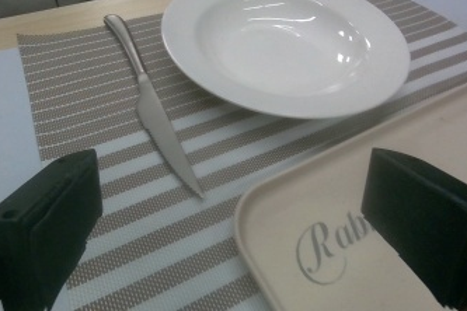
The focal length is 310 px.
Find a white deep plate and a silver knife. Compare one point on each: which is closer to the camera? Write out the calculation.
White deep plate: pixel (286, 41), depth: about 30.1 cm
Silver knife: pixel (160, 123), depth: about 23.3 cm
Comparison: 23.3 < 30.1
Answer: silver knife
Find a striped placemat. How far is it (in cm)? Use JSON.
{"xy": [117, 213], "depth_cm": 19.2}
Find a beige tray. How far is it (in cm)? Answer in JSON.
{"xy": [327, 255], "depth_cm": 18.0}
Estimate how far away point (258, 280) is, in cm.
15.9
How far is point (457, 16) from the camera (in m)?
0.357
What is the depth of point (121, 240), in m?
0.182
